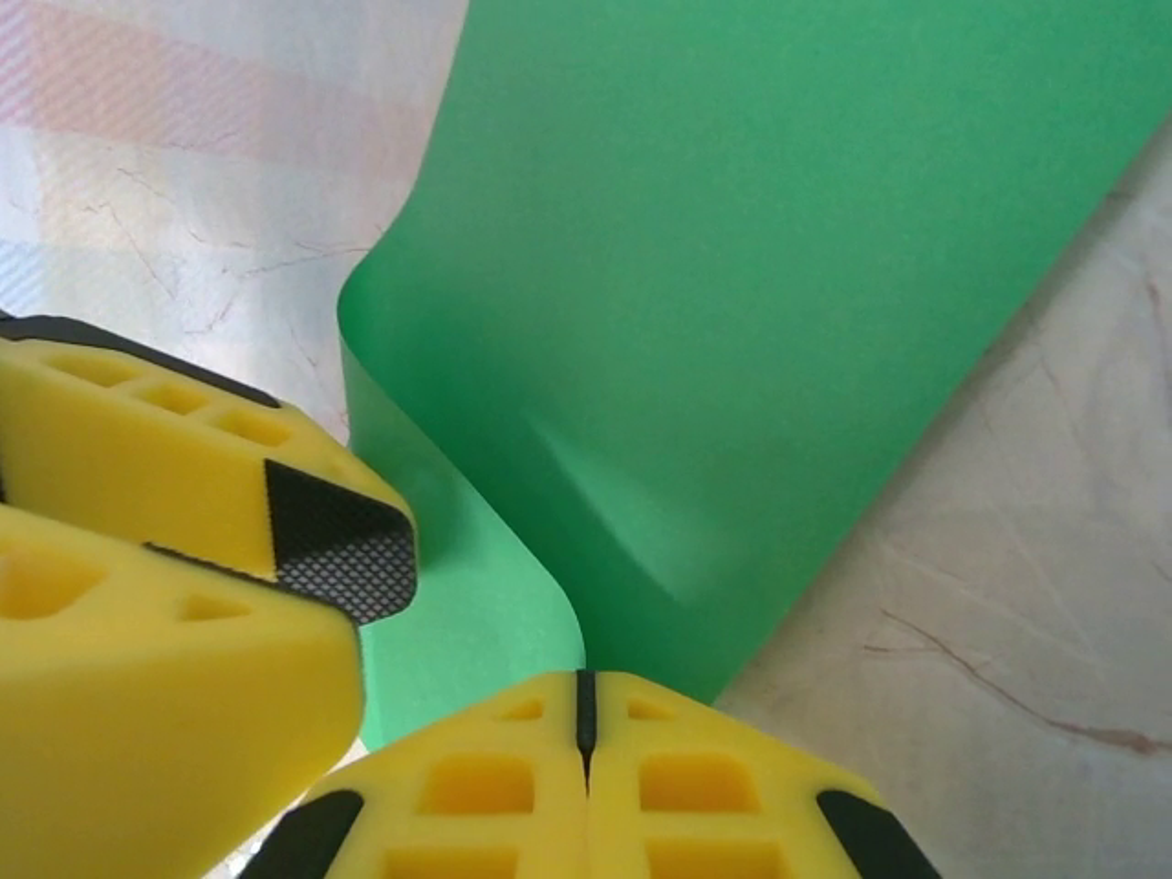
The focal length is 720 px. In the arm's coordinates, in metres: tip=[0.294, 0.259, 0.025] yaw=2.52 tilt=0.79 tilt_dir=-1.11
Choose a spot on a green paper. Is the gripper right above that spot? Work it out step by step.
Green paper: pixel (705, 248)
Spot straight below the gripper: (649, 679)
Error right in the picture: about 0.008 m
Error up in the picture: about 0.059 m
Picture right, in the arm's axes = (cos(yaw), sin(yaw)) = (cos(2.52), sin(2.52)) = (-0.813, 0.582)
Picture up, in the arm's axes = (-sin(yaw), cos(yaw)) = (-0.582, -0.813)
Move = error right * picture right + error up * picture up = 0.008 * (-0.813, 0.582) + 0.059 * (-0.582, -0.813) = (-0.041, -0.043) m
Target = tip + move = (0.294, 0.259) + (-0.041, -0.043) = (0.253, 0.216) m
Distance to move = sqrt((-0.041)^2 + (-0.043)^2) = 0.059 m
Lined up (within 0.02 m)? 0.059 >= 0.02, so no
